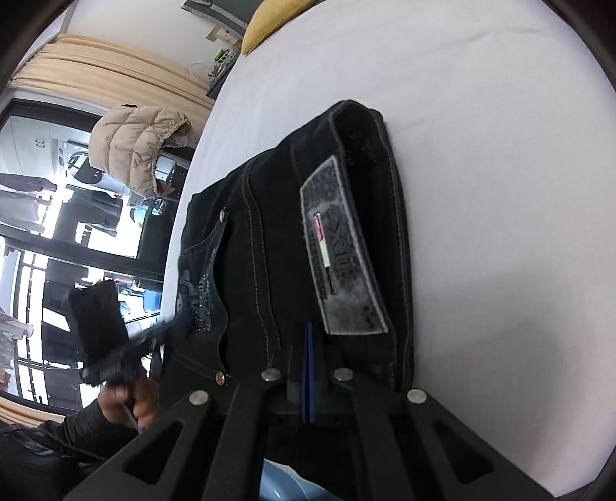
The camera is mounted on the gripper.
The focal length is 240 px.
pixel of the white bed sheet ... (481, 115)
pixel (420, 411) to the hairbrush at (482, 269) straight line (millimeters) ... not found
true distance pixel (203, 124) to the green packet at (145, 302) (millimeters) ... not in view
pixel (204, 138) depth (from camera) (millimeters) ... 538
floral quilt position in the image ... floral quilt not found
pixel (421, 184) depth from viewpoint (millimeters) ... 119
